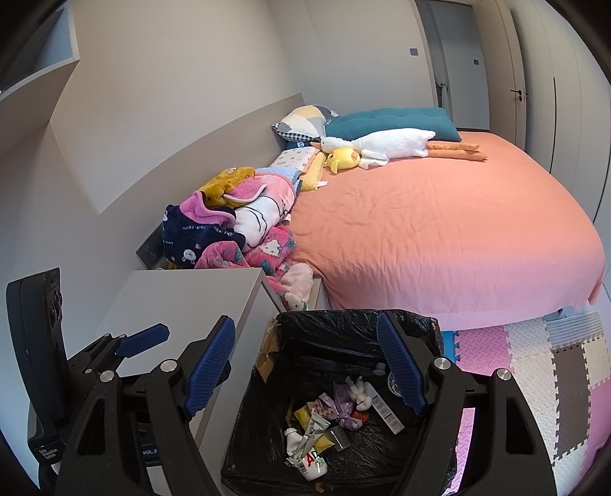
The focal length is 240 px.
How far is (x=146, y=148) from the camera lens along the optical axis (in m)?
0.622

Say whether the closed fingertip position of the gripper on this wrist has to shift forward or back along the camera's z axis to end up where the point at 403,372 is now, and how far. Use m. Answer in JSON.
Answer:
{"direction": "back", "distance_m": 0.044}

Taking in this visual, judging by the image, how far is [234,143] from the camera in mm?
1133

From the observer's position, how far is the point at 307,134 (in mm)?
1578

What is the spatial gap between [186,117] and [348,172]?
0.929 metres

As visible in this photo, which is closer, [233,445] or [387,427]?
[233,445]

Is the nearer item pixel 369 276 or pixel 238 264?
pixel 238 264

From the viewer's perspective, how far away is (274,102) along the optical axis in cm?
161.0

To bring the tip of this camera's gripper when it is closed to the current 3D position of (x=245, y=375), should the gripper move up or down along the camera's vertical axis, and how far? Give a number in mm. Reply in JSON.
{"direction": "down", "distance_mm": 172}

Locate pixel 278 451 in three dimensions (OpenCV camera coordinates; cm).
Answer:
(-5.8, 40.7, 35.9)

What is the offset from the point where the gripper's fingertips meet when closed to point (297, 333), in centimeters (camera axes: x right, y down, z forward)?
(-2.1, 12.4, 34.5)

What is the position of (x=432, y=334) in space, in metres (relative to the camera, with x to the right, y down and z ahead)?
(0.206, 0.128, 0.331)

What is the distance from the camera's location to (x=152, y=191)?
0.667 metres

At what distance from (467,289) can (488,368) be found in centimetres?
44.9

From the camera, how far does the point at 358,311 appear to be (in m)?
0.418

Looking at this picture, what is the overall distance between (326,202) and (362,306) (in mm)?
528

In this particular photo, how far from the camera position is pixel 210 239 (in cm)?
62.4

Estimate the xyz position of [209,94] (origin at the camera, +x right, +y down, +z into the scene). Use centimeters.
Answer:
(-49.7, -82.6, 89.9)

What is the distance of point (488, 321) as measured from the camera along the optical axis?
74.7cm

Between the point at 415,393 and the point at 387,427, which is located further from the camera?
the point at 387,427

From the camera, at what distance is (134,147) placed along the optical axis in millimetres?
572

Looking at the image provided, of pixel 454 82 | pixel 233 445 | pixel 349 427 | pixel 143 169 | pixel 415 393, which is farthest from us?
pixel 454 82

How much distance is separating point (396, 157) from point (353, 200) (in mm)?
536

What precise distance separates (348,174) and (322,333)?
1.044 m

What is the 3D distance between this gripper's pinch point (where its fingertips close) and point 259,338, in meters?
0.324

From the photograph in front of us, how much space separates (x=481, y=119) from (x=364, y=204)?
3.651 metres

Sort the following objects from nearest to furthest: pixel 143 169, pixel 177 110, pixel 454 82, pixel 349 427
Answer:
1. pixel 349 427
2. pixel 143 169
3. pixel 177 110
4. pixel 454 82
